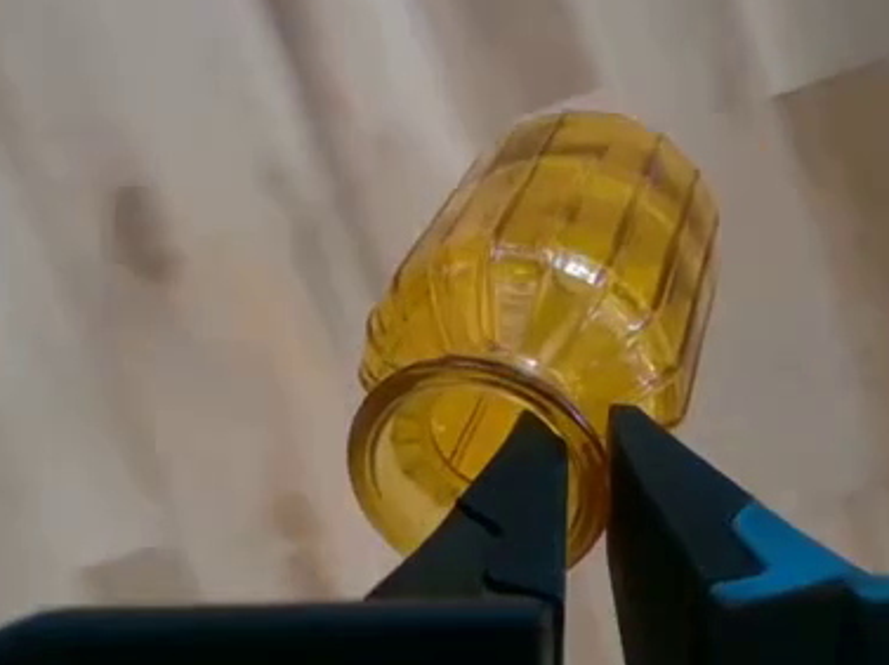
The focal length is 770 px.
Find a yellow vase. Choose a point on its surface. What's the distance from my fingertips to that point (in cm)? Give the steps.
Where the fingertips would meet: at (586, 442), depth ≈ 10.9 cm
Yellow vase: at (538, 314), depth ≈ 10.7 cm
Forward = object depth − fingertip depth = 10.7 − 10.9 = -0.2 cm
Right of the fingertips ≈ -0.7 cm
Down from the fingertips ≈ -1.8 cm
Distance = √(forward² + right² + down²) = √((-0.2)² + (-0.7)² + (-1.8)²) = 1.9 cm
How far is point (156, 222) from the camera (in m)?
0.244
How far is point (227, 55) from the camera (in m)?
0.234
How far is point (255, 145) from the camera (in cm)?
23.6
